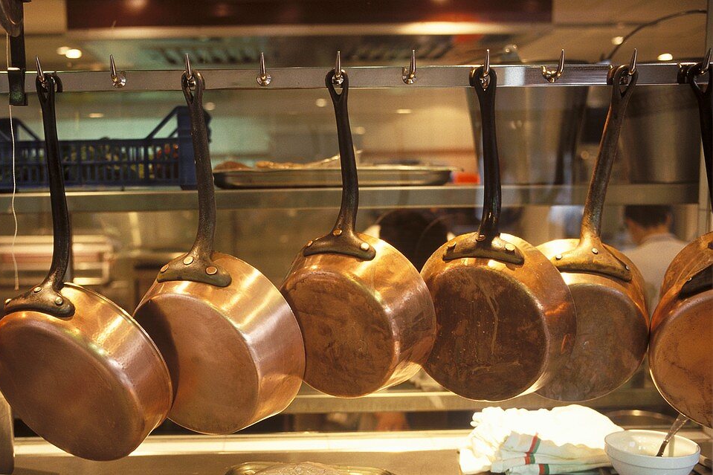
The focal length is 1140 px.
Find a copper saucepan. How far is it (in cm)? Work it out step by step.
Pixel: (76, 349)
Opposite edges: (37, 80), (102, 459)
Apparent size = √((102 − 37)² + (459 − 80)²) = 385 px
Physical size ≈ 44.1 cm
Depth = focal length × physical size / apparent size = 1140 × 44.1 / 385 = 130.6 cm
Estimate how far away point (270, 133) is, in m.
1.96
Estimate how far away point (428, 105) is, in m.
1.97
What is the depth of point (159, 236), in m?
2.02
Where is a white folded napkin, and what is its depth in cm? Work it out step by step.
Pixel: (536, 441)
Opposite edges: (459, 447), (620, 430)
Apparent size = √((620 − 459)² + (447 − 430)²) = 162 px
Physical size ≈ 21.3 cm
Depth = focal length × physical size / apparent size = 1140 × 21.3 / 162 = 149.9 cm
